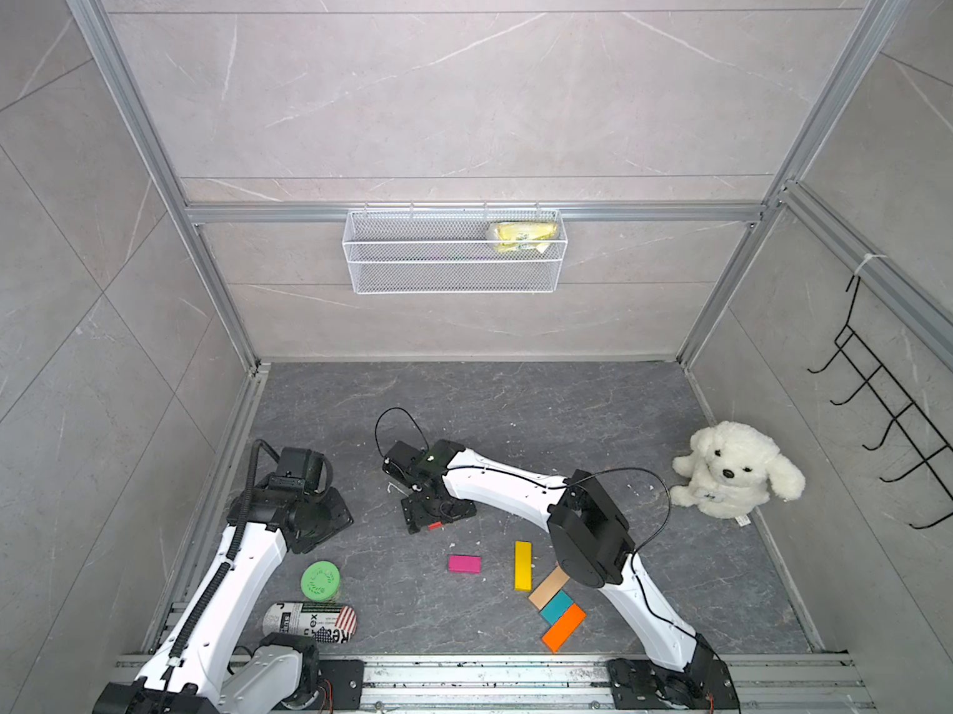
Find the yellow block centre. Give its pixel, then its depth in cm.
(522, 570), 86.1 cm
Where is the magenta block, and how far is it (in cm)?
(464, 565), 88.1 cm
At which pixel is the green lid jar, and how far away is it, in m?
(320, 581), 0.818 m
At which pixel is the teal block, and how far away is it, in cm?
(557, 607), 82.1 cm
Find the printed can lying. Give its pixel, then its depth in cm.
(325, 622), 78.2 cm
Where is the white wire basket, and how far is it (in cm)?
(488, 254), 90.8 cm
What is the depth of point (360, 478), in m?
1.003
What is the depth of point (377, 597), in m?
0.845
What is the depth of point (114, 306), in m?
0.766
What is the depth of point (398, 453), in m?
0.771
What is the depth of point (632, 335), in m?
1.213
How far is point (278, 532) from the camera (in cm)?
53.2
